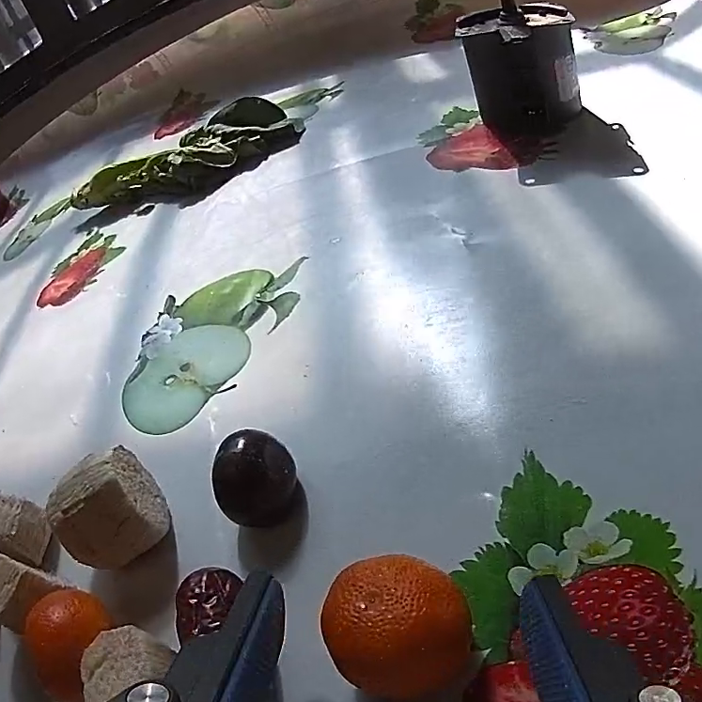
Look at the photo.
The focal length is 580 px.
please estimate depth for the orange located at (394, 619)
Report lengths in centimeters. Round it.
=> Roughly 11 cm.
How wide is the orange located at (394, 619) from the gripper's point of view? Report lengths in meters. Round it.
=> Roughly 0.03 m.
